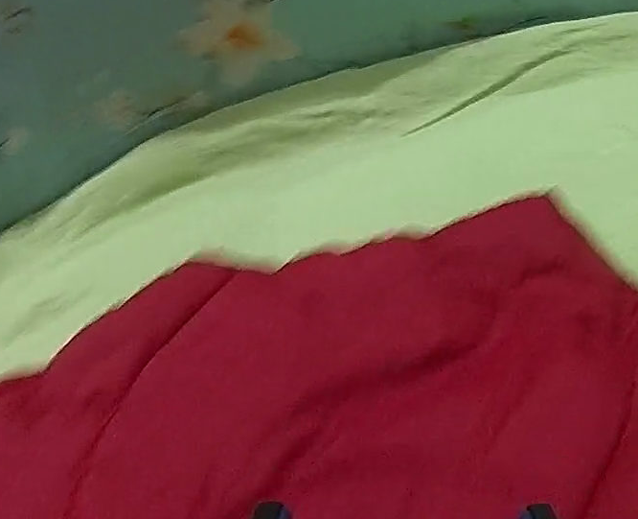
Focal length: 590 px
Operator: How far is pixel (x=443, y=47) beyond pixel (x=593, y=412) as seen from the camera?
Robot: Roughly 34.9 cm farther from the camera.
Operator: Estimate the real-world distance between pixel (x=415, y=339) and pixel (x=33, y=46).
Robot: Roughly 51.9 cm in a straight line.
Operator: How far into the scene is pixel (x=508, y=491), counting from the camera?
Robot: Pixel (x=508, y=491) sits about 12.5 cm away.
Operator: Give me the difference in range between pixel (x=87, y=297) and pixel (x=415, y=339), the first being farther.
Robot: Close to 32.3 cm.
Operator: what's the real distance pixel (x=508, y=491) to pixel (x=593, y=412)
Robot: I'd say 3.3 cm.
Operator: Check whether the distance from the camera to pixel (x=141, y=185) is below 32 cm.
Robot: No.
